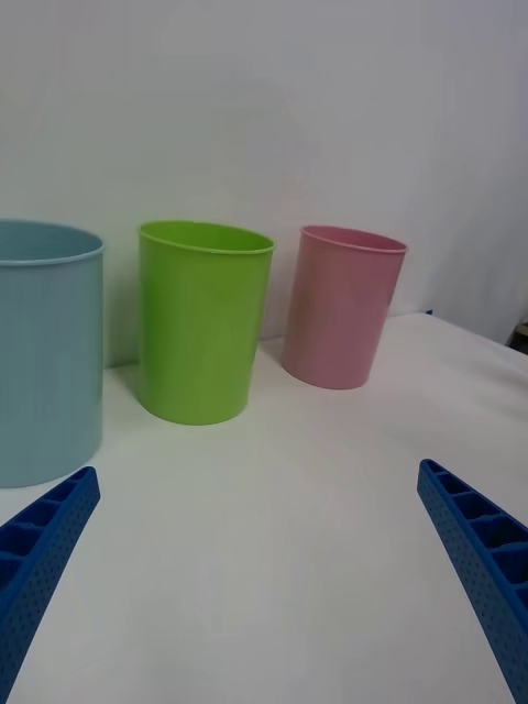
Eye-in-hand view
the point at 84,396 further than 300 millimeters from cam
Reply YES or NO.
YES
the point at 100,426 further than 200 millimeters from cam
Reply YES or NO.
YES
the point at 321,316 further than 1000 millimeters from cam
Reply YES or NO.
NO
the point at 479,157 further than 500 millimeters from cam
Reply YES or NO.
YES
the point at 67,163 further than 1100 millimeters from cam
Reply YES or NO.
NO
the point at 488,140 further than 2000 millimeters from cam
Reply YES or NO.
NO
